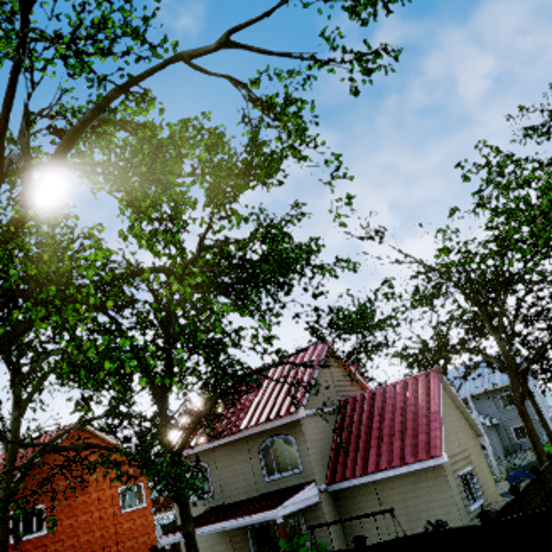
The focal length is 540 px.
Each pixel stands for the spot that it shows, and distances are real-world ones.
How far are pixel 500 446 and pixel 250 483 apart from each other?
36002 mm

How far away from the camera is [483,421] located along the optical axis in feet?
169

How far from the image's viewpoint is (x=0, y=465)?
3356cm

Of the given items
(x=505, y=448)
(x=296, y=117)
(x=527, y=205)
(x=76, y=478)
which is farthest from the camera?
(x=505, y=448)

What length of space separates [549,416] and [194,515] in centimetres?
4542

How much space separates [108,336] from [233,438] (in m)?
12.8

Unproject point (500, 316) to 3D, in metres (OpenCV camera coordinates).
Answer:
(10.78, 1.81, 26.19)

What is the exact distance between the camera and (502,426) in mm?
53650

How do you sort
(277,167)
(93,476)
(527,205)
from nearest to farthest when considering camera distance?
1. (527,205)
2. (277,167)
3. (93,476)

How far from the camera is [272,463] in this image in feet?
87.7

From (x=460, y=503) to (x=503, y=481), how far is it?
21.1 meters

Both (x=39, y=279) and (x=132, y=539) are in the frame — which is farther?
(x=132, y=539)

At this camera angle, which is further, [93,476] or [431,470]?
[93,476]

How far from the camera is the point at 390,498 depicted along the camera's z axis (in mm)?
22579

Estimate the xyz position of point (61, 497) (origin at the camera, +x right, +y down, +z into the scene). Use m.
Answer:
(-11.86, 12.03, 31.53)

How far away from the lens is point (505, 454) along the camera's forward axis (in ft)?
172

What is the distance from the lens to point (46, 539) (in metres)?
30.1

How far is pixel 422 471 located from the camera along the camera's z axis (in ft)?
72.2

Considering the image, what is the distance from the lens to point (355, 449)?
24.2 m

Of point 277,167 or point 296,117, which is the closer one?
point 277,167

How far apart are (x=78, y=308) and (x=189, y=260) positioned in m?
4.14

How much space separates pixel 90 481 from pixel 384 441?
18989mm

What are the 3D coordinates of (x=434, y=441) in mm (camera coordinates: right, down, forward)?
(6185, 6298, 21781)
